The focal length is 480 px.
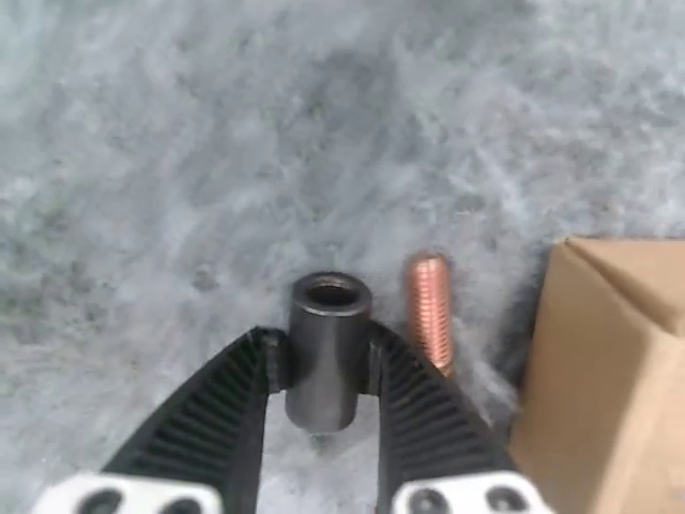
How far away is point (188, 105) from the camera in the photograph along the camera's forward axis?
10.1 cm

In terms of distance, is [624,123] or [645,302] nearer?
[645,302]

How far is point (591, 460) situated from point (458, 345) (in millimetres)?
39

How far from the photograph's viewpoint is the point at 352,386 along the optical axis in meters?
0.11

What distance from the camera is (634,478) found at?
0.278ft

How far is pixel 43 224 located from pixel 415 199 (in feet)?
0.27

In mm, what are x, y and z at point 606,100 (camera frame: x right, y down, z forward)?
(55, -34, 105)

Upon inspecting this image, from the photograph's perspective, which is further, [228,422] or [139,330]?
[139,330]

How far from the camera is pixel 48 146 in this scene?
101 mm

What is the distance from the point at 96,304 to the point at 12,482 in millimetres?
59

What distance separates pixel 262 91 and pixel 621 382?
8.7 centimetres

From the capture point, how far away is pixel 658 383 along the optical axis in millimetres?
77

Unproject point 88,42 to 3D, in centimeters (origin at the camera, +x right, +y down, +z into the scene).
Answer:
(-5.3, -4.3, 9.6)

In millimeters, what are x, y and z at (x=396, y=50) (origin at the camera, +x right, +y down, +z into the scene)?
(9, -43, 100)

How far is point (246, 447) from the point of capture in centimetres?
8.9

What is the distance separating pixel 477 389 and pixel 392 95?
7.6cm

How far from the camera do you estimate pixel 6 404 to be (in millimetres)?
119

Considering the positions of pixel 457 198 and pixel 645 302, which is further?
pixel 457 198

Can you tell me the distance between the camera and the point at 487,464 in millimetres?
81

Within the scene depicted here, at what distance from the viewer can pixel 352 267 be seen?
11.3 centimetres

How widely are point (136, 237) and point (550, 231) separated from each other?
0.310ft
